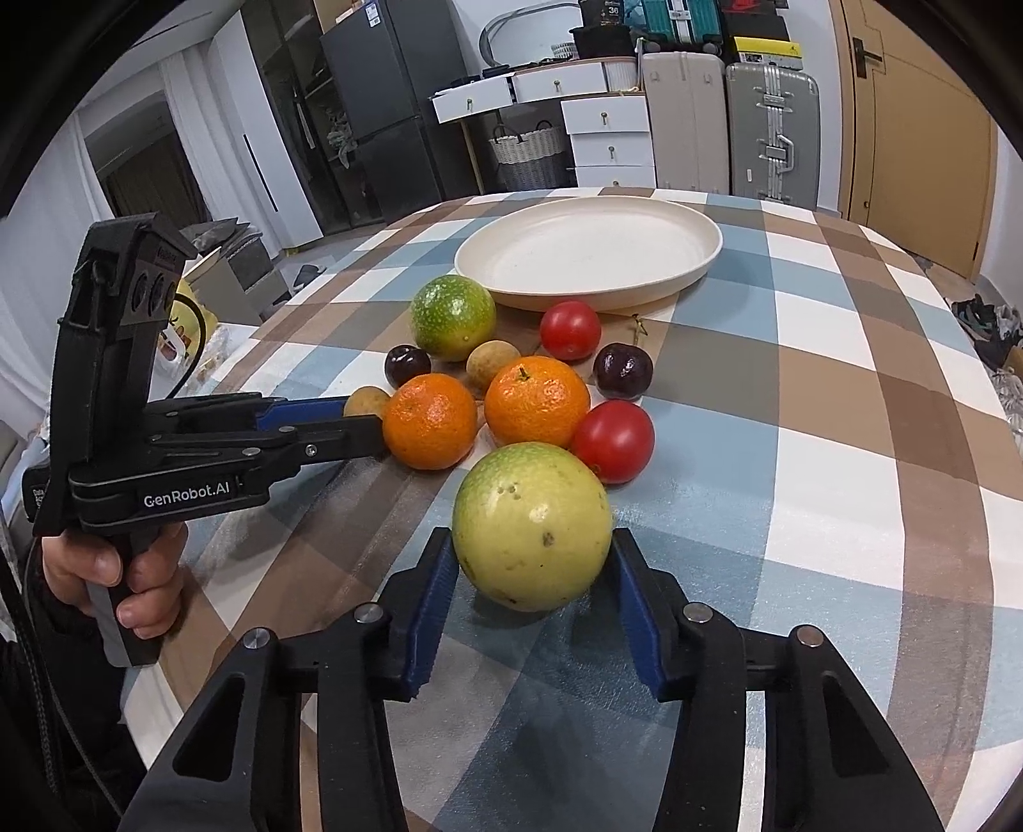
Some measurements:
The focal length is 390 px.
Query: Width of the speckled green fruit at 531,521 please.
Result: Approximately 4 cm.
Query: Range to the wide cream plate?
Result: I'd say 27 cm.
Query: Farther one, the speckled green fruit at 531,521 or the red tomato at 612,440?
Result: I'd go with the red tomato.
